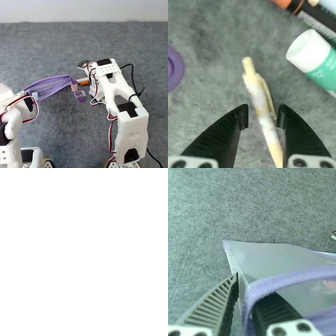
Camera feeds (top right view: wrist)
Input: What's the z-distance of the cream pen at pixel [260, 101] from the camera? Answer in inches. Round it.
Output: About 5 in from the camera.
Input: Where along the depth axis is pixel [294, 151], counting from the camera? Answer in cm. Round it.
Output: Roughly 8 cm.
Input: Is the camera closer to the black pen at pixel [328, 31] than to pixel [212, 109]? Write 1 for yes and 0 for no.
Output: 1
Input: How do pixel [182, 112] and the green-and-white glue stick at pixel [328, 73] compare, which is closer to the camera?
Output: It looks like the green-and-white glue stick at pixel [328, 73] is nearer.
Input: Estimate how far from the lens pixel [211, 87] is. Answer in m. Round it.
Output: The camera is 0.12 m from pixel [211, 87].
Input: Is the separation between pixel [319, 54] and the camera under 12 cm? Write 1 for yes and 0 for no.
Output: 1
